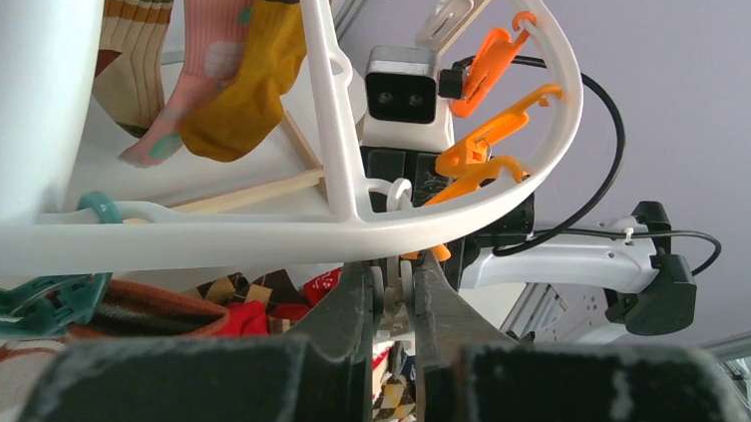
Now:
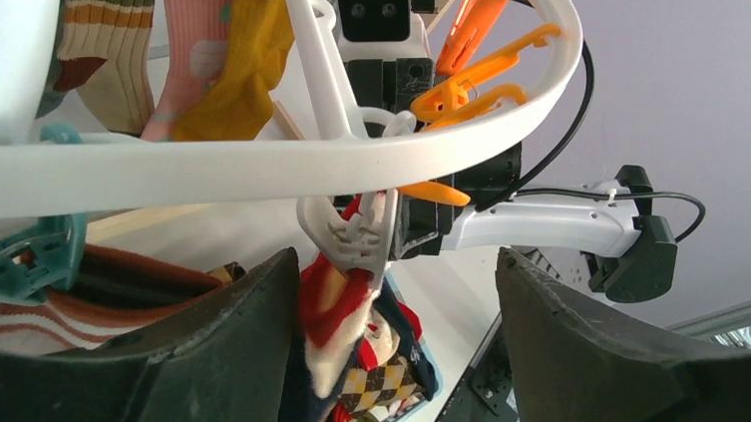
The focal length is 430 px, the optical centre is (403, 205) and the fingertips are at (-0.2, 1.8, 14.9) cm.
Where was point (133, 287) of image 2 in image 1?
[146, 316]
